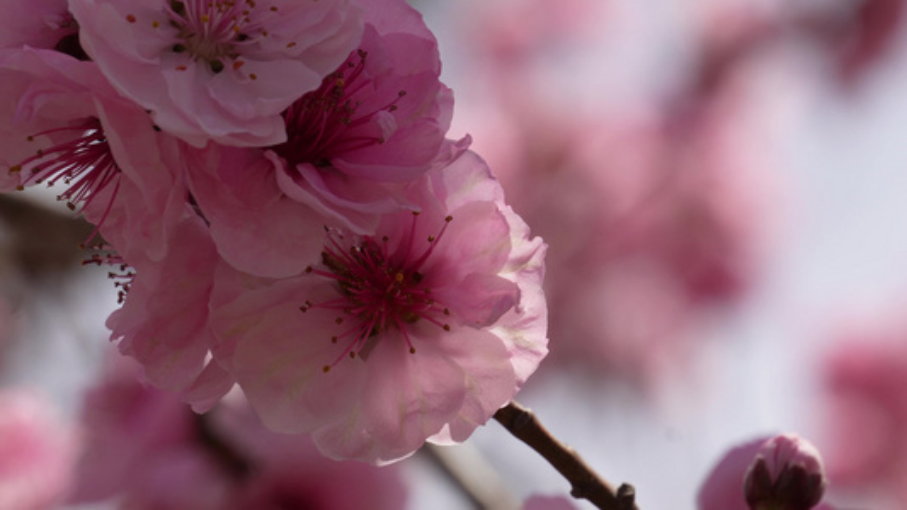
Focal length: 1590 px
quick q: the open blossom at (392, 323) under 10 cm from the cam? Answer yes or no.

No

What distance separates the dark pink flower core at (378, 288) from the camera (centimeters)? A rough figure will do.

About 19 cm from the camera.

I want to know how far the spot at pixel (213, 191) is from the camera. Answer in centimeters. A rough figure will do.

Depth: 17 cm.

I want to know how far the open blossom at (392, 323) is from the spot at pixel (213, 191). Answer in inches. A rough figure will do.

Around 1 in.

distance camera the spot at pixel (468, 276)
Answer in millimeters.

184 mm, roughly.

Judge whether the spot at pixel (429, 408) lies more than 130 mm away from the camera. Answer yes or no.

Yes

